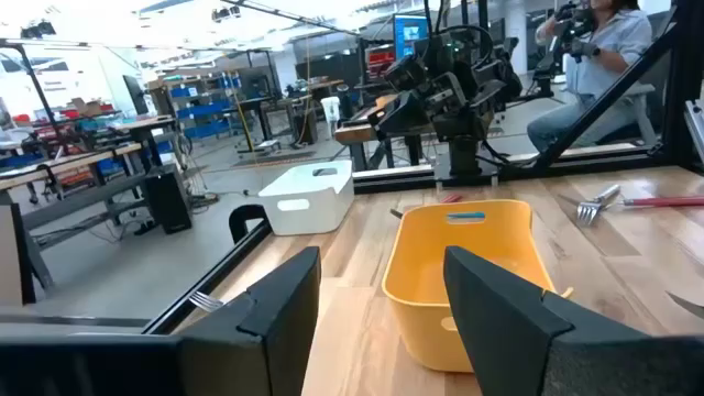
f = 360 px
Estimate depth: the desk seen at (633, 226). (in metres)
0.468 m from the camera.
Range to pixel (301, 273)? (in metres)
0.083 m.
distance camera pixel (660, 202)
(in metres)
It's about 0.501 m away.
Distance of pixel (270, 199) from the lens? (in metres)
The camera is 0.622 m from pixel (270, 199).
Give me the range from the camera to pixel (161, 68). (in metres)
Around 4.673 m.
